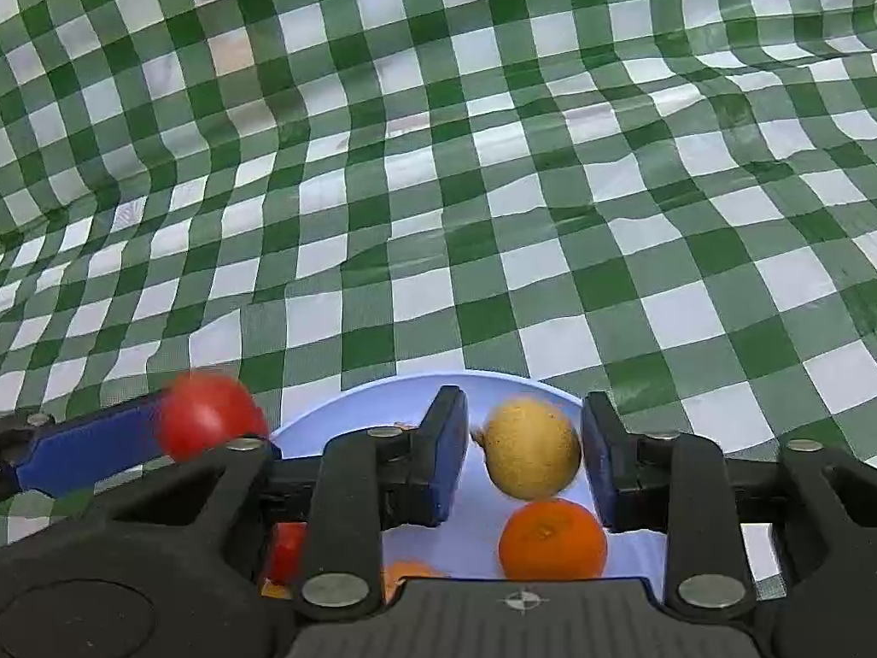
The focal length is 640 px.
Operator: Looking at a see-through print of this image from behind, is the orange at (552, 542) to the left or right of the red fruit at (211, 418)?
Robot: Left.
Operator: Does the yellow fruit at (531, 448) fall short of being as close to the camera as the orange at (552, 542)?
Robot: No.
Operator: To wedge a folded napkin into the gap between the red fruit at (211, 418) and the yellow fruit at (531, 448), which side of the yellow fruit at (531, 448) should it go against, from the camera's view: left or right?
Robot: Left.
